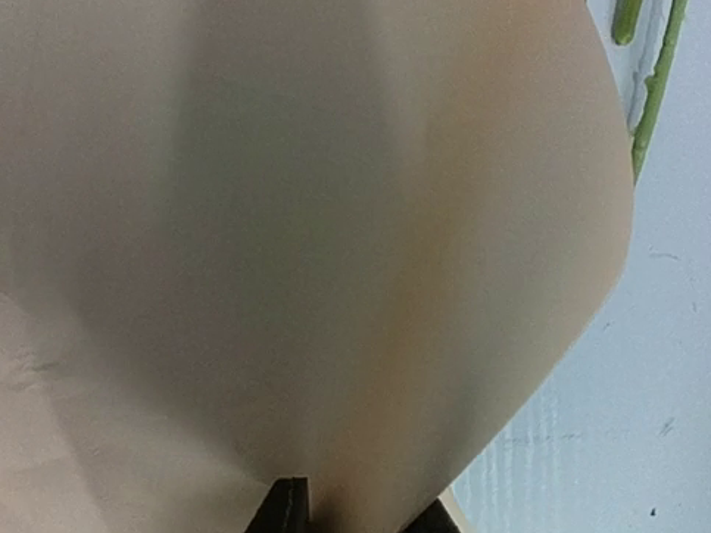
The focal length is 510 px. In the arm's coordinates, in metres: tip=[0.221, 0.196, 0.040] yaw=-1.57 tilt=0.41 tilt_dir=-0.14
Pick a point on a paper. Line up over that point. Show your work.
Paper: at (259, 183)
Spot straight below the gripper: (347, 416)
Gap right in the picture: about -0.022 m
Gap up in the picture: about 0.065 m
Picture right, in the arm's axes = (cos(yaw), sin(yaw)) = (cos(-1.57), sin(-1.57)) = (0.001, -1.000)
Picture up, in the arm's axes = (-sin(yaw), cos(yaw)) = (1.000, 0.001)
Move = gap right * picture right + gap up * picture up = -0.022 * (0.001, -1.000) + 0.065 * (1.000, 0.001) = (0.065, 0.022) m
Target = tip + move = (0.221, 0.196) + (0.065, 0.022) = (0.286, 0.218) m
Length of the move = sqrt(0.065^2 + 0.022^2) = 0.069 m
Already lined up (within 0.02 m)? 0.069 >= 0.02, so no
